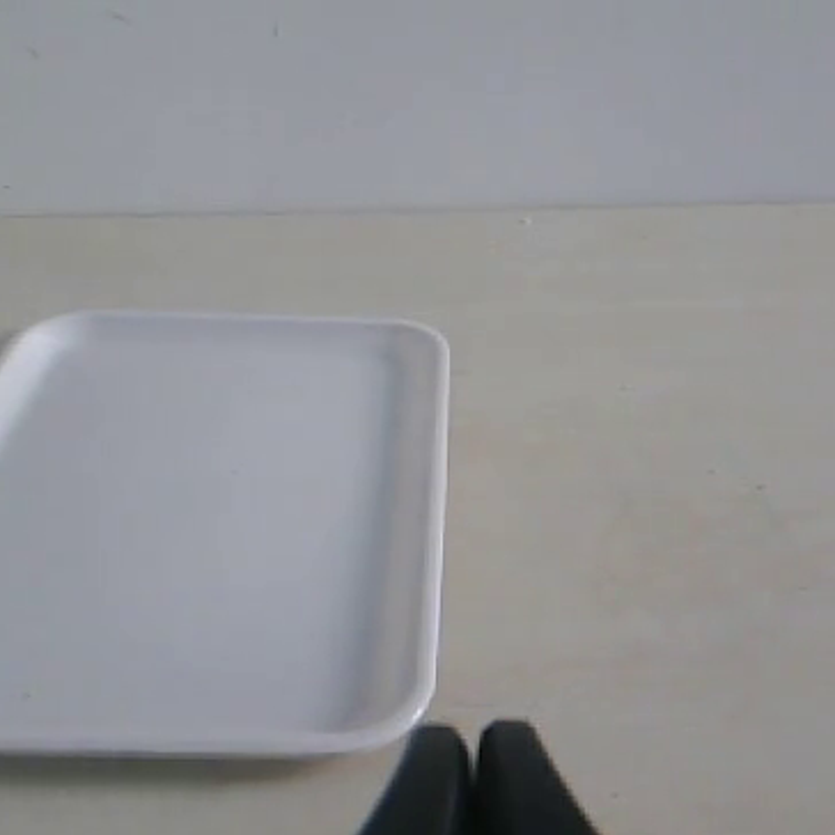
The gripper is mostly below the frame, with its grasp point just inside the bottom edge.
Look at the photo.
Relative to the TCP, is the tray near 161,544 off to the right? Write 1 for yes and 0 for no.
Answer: 0
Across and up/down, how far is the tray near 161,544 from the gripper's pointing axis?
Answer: Left by 112 mm / down by 85 mm.
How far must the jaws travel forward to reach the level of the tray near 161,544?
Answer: Approximately 278 mm.
